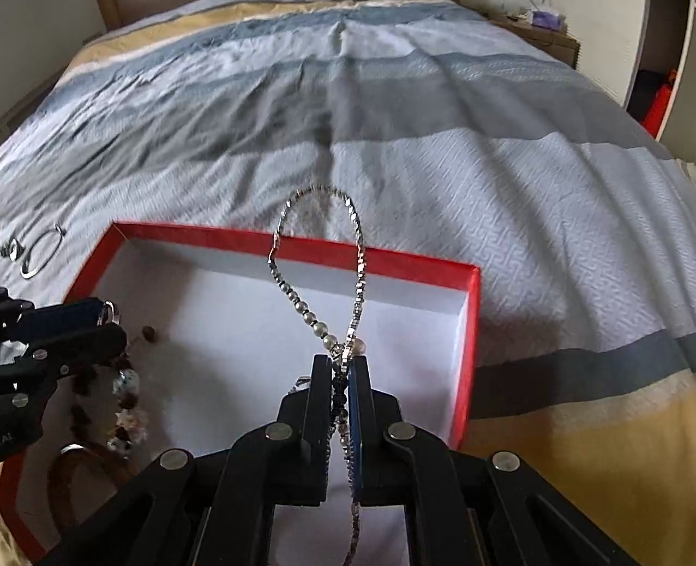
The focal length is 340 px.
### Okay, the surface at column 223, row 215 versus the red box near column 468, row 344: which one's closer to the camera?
The red box near column 468, row 344.

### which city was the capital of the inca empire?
cusco

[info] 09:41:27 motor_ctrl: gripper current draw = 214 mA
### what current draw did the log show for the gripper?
the log shows a gripper current draw of 214 mA.

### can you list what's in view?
there's a black gripper holding a silvery beaded strand, an open red-rimmed box with some beaded jewelry and a brown ring-shaped item, a few silvery ring-like things, part of another black device at the left, and a bed with a striped cover.

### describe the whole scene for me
a black two-fingered gripper is holding a silvery beaded strand over an open box with a red rim and a pale inside. the box sits on a bed with a grey, white and mustard striped cover, and there's more jewelry at its left side. a small brown piece of furniture is in the background near the top right.

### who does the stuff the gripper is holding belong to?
i can't tell who owns it just from the photo.

